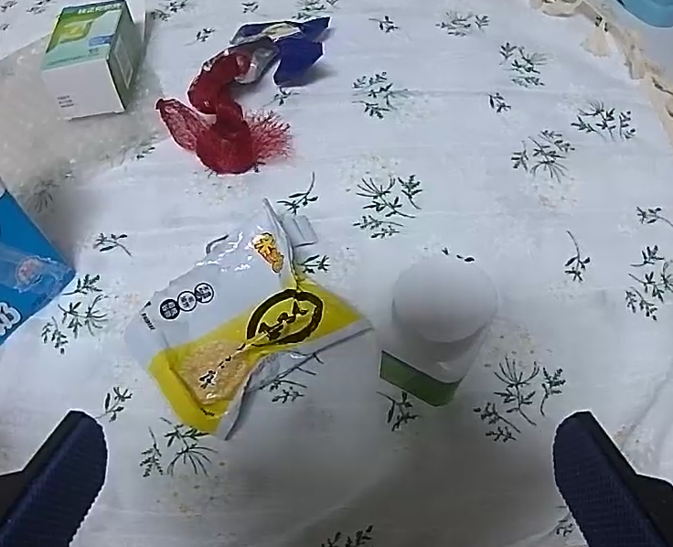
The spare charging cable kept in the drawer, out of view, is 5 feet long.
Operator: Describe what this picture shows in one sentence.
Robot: Two dark gripper fingers frame a white cloth with a leafy print, on which lie a yellow and white packet, a white-capped bottle, a red mesh item, a box and some blue packaging.
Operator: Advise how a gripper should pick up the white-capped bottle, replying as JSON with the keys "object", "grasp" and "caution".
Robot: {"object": "white-capped bottle", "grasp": "close the fingers around opposite sides of the body", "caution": "keep it upright and avoid twisting the cap"}
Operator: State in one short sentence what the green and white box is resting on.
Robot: The green and white box is resting on a clear sheet of bubble wrap.
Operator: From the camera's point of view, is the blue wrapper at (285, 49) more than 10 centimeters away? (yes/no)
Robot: Yes
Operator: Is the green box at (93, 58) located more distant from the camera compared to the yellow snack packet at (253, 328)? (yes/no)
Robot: Yes
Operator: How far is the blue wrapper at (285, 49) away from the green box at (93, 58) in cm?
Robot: Approximately 12.1 centimeters.
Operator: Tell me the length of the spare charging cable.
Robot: 5 feet
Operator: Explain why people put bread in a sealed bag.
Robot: A sealed bag keeps bread from drying out and going stale quickly.
